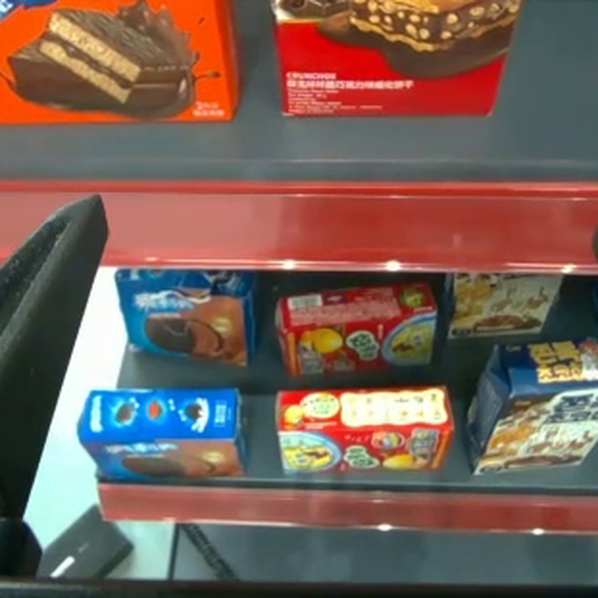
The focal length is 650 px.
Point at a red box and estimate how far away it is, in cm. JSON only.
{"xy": [348, 427], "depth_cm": 52.2}
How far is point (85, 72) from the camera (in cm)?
26.7
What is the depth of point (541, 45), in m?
0.323
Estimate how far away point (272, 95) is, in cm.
29.5
